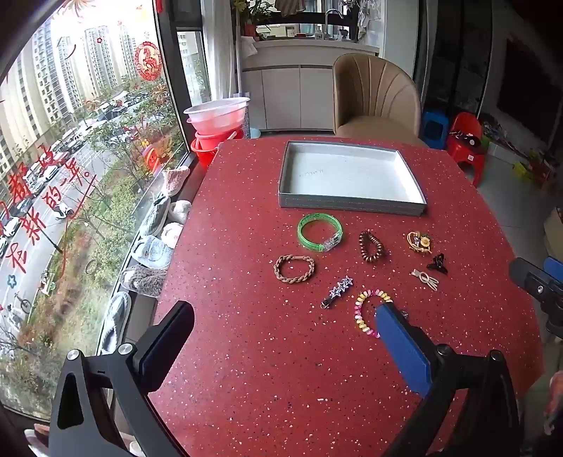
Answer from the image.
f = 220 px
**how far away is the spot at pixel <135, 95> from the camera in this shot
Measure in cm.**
69.0 cm

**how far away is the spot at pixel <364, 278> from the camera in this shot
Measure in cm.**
30.9 cm

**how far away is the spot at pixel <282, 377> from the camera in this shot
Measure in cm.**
23.0 cm

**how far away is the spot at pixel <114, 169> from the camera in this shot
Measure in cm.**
68.5 cm

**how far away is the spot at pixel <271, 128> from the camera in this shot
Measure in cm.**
170.1 cm

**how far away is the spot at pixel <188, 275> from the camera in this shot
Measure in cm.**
32.3 cm

